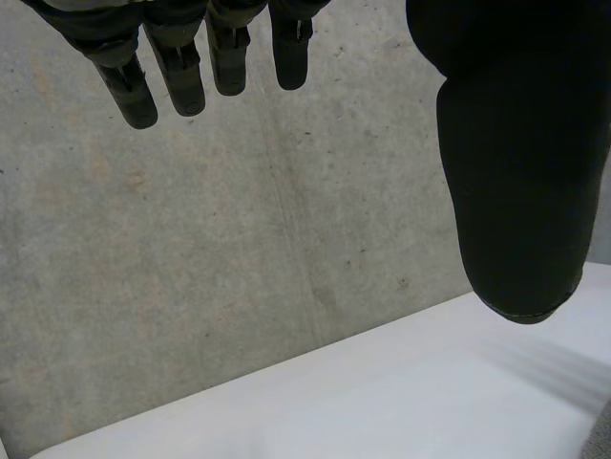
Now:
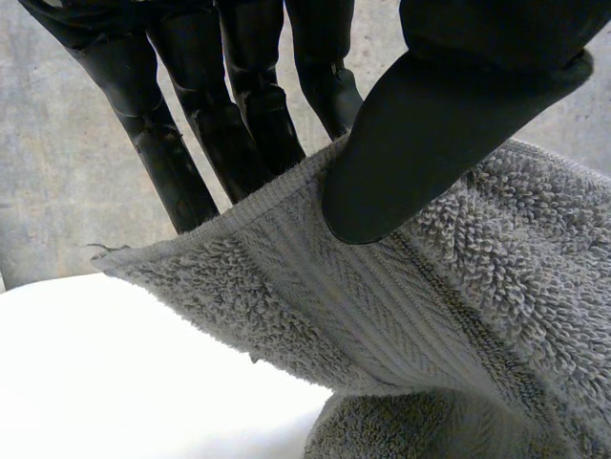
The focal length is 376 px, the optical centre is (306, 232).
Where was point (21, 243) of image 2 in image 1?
[23, 414]
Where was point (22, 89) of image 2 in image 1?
[12, 267]
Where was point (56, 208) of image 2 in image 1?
[56, 372]
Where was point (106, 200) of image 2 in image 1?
[105, 353]
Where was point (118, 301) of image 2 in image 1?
out of view
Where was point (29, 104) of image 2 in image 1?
[20, 279]
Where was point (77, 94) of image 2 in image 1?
[66, 260]
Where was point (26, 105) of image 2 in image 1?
[17, 281]
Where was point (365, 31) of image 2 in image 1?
[327, 147]
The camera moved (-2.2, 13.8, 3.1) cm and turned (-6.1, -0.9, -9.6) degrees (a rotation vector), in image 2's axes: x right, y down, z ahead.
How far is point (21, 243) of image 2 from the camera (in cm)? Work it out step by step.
Match in image 1: (23, 414)
Lens distortion: small
Without the rotation = (23, 414) rotated by (6.1, 0.9, 9.6) degrees = (21, 319)
Shift in y = 319 - 243 = 76 px
Pixels from centre = 319 - 232 = 87 px
Depth = (focal length · move down - pixels from centre · move ahead) / shift = (376 · 13.8 - 87 · 3.1) / 76 = (5188.8 - 269.7) / 76 = 4919.1 / 76 = 64.7 cm
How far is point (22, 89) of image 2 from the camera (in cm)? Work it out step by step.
Match in image 1: (12, 267)
Lens distortion: small
Without the rotation = (12, 267) rotated by (6.1, 0.9, 9.6) degrees = (22, 178)
Shift in y = 178 - 89 = 89 px
Pixels from centre = 178 - 232 = -54 px
Depth = (focal length · move down - pixels from centre · move ahead) / shift = (376 · 13.8 - (-54) · 3.1) / 89 = (5188.8 - (-167.4)) / 89 = 5356.2 / 89 = 60.2 cm
